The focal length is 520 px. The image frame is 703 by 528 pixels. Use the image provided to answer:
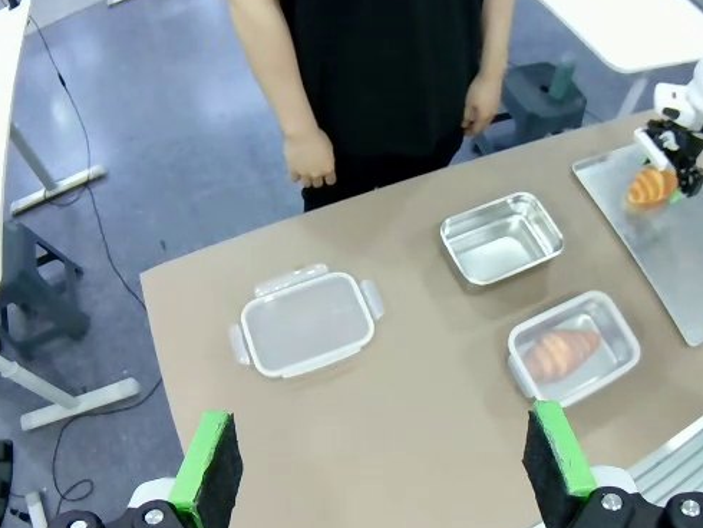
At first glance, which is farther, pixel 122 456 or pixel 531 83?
pixel 531 83

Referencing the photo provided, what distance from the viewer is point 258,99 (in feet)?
7.37

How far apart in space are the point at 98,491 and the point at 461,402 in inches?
53.08

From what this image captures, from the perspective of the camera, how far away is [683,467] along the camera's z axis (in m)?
0.77

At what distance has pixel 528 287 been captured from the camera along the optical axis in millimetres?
804

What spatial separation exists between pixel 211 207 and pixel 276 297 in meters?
1.27

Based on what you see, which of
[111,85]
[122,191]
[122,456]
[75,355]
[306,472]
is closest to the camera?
[306,472]

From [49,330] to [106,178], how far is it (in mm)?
722

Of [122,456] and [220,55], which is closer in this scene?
[122,456]

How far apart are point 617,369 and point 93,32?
10.288ft

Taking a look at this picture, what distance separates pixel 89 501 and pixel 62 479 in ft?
0.43

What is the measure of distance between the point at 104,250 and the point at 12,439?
811 millimetres

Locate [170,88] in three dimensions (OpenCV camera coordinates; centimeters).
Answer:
(-88.0, -84.5, 231.3)

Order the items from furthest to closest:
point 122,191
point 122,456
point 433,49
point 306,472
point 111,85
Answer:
point 111,85 > point 122,191 > point 122,456 > point 433,49 > point 306,472

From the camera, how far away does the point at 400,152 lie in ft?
2.90

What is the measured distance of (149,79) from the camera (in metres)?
2.35

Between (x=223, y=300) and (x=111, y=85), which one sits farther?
(x=111, y=85)

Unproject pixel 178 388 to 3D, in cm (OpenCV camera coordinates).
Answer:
(-26.0, 18.4, 73.6)

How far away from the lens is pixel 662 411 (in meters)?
0.69

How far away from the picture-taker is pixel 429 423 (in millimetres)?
705

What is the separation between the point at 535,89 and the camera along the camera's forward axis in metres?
1.68

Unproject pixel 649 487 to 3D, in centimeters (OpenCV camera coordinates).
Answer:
(52.5, 39.7, 75.8)

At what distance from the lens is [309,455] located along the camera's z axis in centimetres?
68.8
